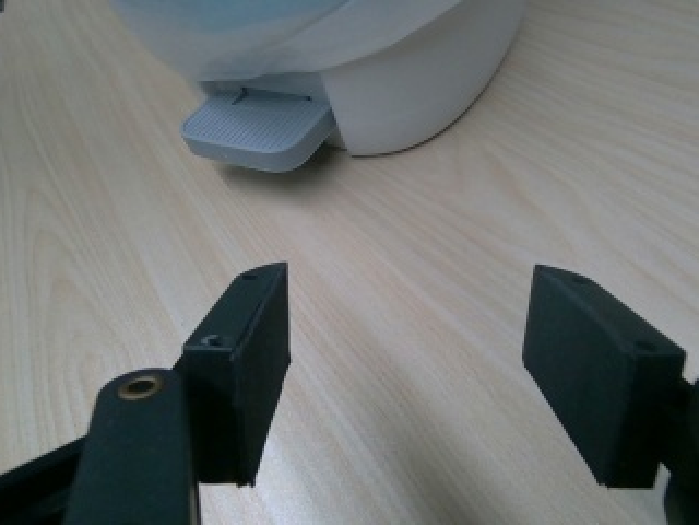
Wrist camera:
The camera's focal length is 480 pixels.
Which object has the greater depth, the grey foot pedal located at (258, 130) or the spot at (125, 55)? the spot at (125, 55)
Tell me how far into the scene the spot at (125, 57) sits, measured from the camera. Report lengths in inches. 13.4in
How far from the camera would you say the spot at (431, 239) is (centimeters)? 18.6cm
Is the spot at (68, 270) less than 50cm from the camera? yes
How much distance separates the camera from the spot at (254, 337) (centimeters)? 7.8cm
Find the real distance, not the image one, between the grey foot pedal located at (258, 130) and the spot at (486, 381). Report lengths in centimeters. 13.6cm
